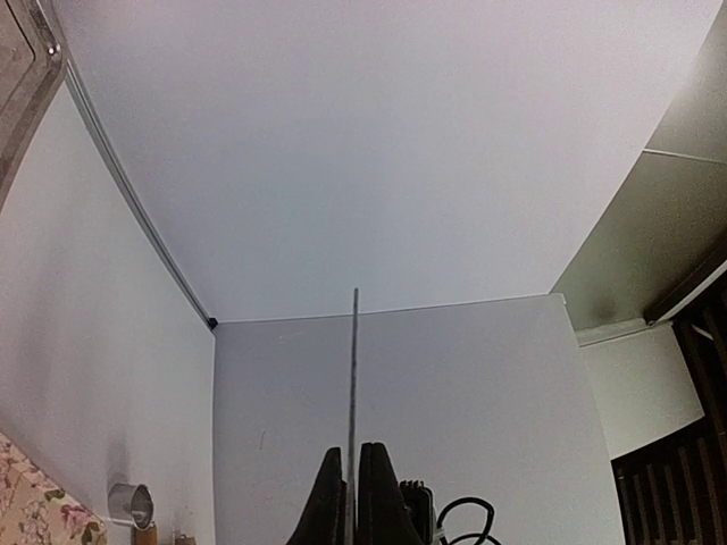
[request] What is the depth value of the spot at pixel (359, 115)?
[reply] 491 millimetres.
[request] Which has the larger distance to the camera, the spot at pixel (234, 50) or the spot at pixel (219, 111)?
[reply] The spot at pixel (219, 111).
[request] If I drew a straight line from the spot at pixel (219, 111) to the spot at pixel (359, 115), how long would it be?
[reply] 185 millimetres.
[request] Determine whether the spot at pixel (677, 417) is located at a distance greater than 3000 millimetres from the camera. Return a boolean.
[reply] False
[request] Compute the depth of the spot at pixel (389, 349) in camera coordinates.
[reply] 947 millimetres.
[request] How far does the spot at pixel (669, 273) lie from the point of view of this shot?
[reply] 1236 millimetres.
[request] How much distance separates the camera from the spot at pixel (256, 262)?
[reply] 756 millimetres.
